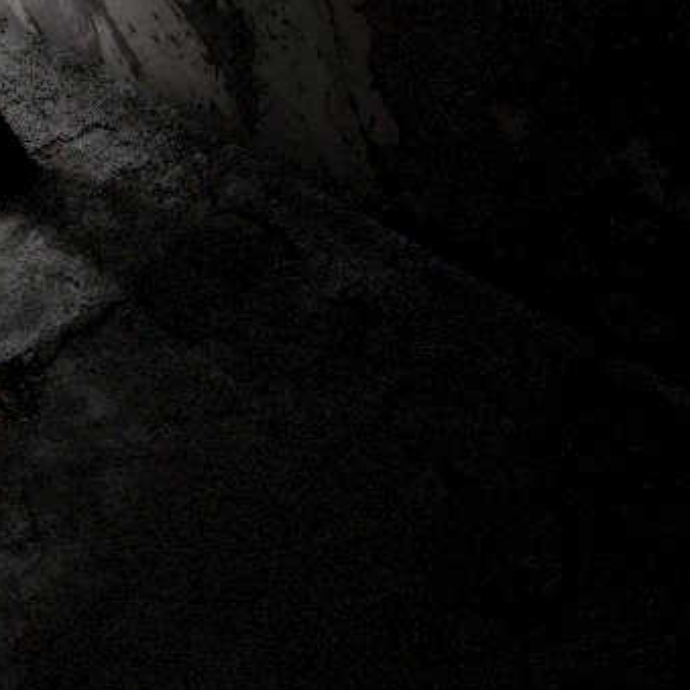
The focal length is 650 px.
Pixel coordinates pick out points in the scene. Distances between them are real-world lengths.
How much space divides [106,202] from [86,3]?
91.5 inches

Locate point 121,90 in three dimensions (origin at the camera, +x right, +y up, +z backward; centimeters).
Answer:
(-261, 294, -705)

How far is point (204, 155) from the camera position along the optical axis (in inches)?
241

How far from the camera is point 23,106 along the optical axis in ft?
23.7

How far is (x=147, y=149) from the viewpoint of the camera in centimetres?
632

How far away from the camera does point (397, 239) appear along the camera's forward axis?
5.11 m

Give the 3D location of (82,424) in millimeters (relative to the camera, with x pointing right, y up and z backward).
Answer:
(-1910, -552, -4564)

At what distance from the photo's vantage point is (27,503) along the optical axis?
4270 millimetres

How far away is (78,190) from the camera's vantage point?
6.12 meters

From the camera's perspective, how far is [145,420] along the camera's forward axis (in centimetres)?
451

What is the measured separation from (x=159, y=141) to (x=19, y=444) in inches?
133

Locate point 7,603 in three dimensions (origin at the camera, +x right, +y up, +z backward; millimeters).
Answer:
(-2079, -1554, -3915)

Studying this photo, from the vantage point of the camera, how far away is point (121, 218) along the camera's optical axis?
227 inches

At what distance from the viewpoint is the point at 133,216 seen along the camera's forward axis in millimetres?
5763
